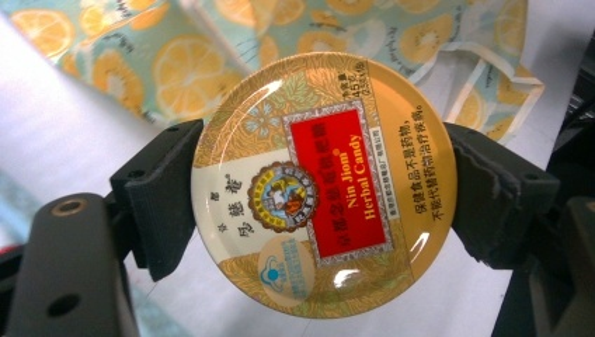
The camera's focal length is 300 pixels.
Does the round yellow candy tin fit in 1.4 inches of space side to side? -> No.
